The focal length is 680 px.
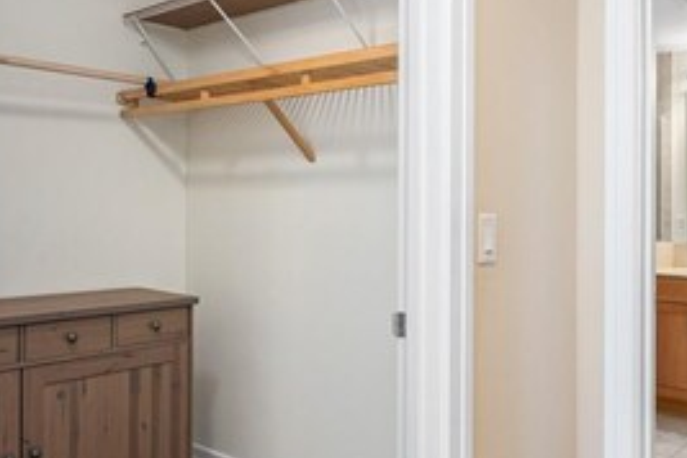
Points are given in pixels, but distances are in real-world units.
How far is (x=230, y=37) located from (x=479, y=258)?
6.82ft

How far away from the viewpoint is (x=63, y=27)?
3046mm

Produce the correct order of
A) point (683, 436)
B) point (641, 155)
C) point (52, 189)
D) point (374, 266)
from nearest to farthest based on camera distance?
point (641, 155) < point (374, 266) < point (52, 189) < point (683, 436)

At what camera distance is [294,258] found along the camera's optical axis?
2.89 m

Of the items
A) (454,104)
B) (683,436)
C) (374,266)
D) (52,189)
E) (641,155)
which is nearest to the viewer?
(454,104)

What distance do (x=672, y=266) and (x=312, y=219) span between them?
2.86m

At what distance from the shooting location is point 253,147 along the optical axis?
3.06 meters

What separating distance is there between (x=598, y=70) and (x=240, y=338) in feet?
6.57

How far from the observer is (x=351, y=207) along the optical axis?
2664 millimetres

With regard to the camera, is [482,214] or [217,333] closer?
[482,214]

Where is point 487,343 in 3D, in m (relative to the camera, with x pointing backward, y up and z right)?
(-1.57, -0.27, 0.35)

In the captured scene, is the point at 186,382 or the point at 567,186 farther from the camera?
the point at 186,382

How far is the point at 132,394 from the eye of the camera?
281 cm

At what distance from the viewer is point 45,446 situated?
2.64 meters

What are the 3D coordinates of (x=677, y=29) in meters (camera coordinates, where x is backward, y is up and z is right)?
(-3.85, 1.24, 2.09)

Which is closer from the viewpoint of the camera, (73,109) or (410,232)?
(410,232)

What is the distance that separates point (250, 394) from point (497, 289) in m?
1.78

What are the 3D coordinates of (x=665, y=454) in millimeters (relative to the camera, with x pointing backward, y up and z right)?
(-3348, -1187, 1704)

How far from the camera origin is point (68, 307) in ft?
8.89

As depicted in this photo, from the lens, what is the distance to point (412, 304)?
59.1 inches

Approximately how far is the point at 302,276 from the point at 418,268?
4.62 ft

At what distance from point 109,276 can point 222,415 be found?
79 centimetres

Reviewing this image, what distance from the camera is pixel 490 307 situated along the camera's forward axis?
1.57m
